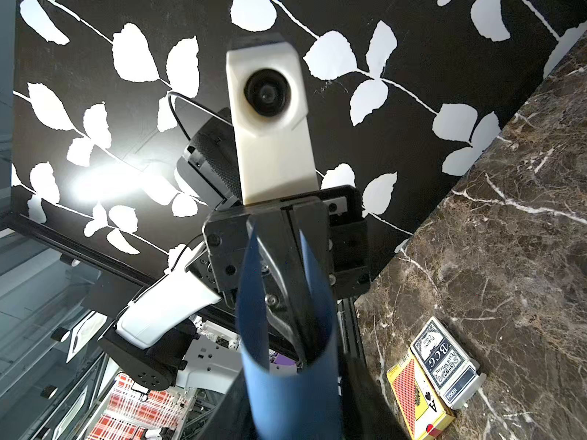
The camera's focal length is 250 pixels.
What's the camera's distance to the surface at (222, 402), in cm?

6.8 centimeters

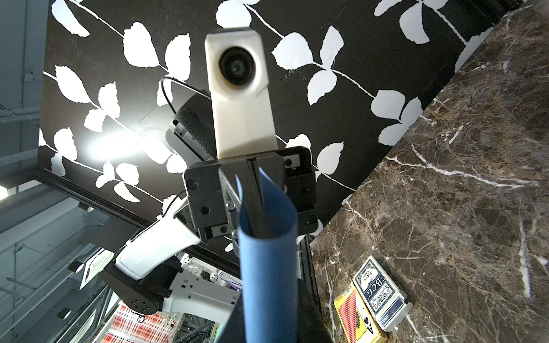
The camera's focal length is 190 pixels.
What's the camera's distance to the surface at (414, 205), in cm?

38.5 centimeters

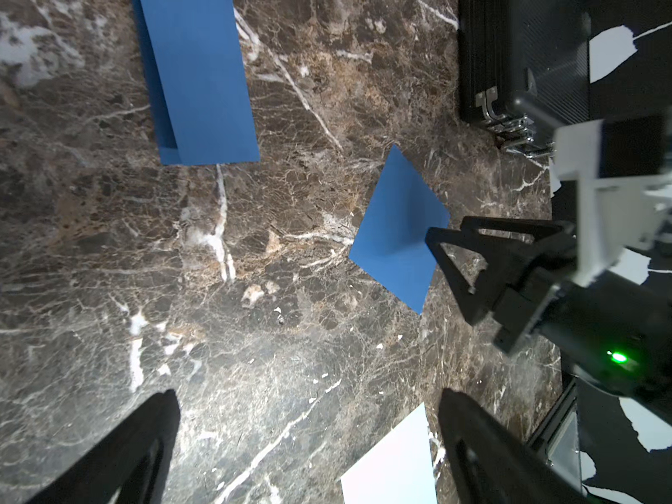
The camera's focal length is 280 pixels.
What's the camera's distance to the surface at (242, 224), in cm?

18.1 centimeters

